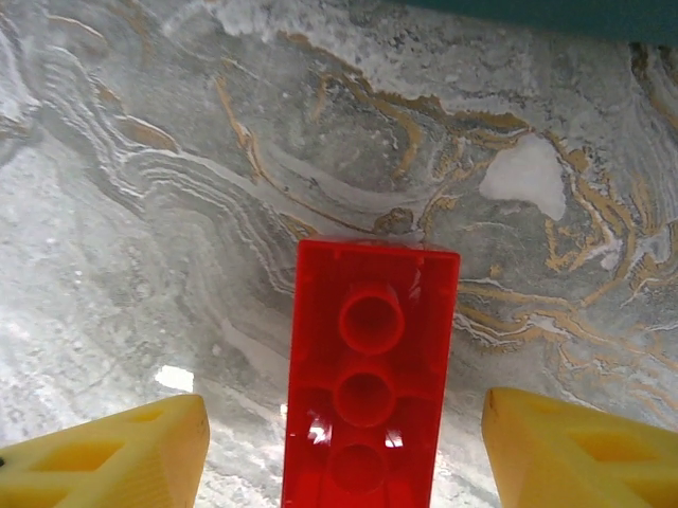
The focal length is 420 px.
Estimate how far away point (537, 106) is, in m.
0.097
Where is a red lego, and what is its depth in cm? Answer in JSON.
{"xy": [373, 301], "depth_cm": 8.4}
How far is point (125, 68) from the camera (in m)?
0.100
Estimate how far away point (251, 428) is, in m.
0.110
